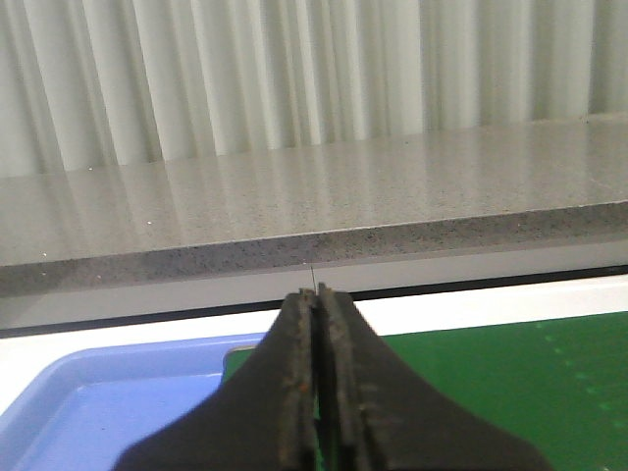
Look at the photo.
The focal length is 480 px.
1. The blue tray at (109, 402) farther than point (273, 325) by? (Unit: cm)
35.6 cm
2. What's the depth of point (95, 109) in this frame? (Unit: cm)
104.9 cm
3. Say how far point (234, 142) is from the blue tray at (109, 402). (Unit: cm)
68.8 cm
4. Please estimate how far point (39, 107) lies from point (95, 109). (Unit: cm)
11.9 cm
5. Work out which of point (94, 18) and point (156, 428) is closer to the camera.
point (156, 428)
6. depth from camera for point (495, 316)
(Unit: cm)
52.0 cm
7. What's the z-distance of point (234, 142) from the camera? (Unit: cm)
105.9 cm
8. the camera and point (39, 107) less than 200 cm apart?
yes
